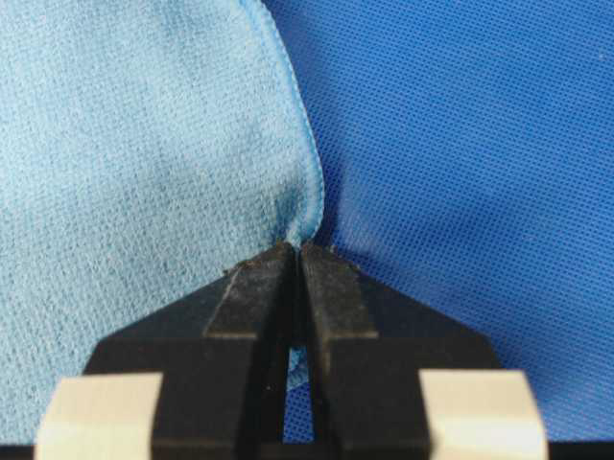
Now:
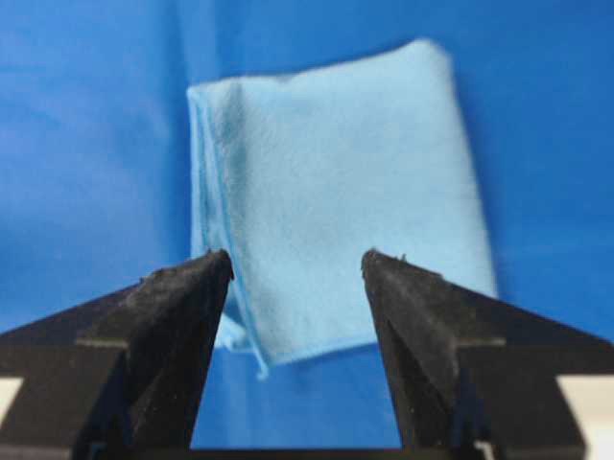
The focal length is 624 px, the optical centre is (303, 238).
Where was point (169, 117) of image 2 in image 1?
out of view
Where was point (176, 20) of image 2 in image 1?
out of view
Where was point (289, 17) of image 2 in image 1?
out of view
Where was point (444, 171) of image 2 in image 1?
out of view
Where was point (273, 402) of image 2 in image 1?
out of view
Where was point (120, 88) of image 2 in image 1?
out of view
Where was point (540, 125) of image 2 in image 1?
out of view
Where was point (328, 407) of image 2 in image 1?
out of view
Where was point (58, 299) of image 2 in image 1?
out of view
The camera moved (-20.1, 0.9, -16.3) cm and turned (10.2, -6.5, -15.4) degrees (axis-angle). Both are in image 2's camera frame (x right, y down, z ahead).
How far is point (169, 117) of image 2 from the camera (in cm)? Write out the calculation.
Match in image 1: out of view, so can't triangulate
Depth by eye ≈ 35.3 cm
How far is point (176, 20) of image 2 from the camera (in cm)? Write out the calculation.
Match in image 1: out of view, so can't triangulate
Depth by eye ≈ 36.6 cm
